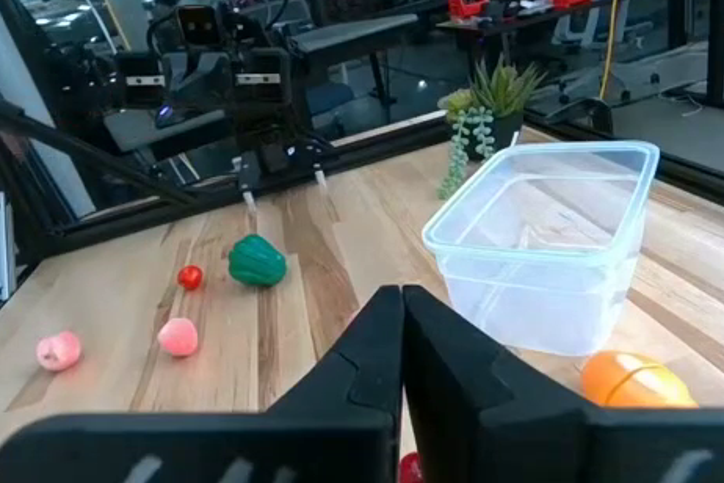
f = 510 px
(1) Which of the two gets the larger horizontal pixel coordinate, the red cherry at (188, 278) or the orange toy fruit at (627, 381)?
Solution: the orange toy fruit
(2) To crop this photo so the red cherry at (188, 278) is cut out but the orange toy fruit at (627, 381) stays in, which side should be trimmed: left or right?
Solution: left
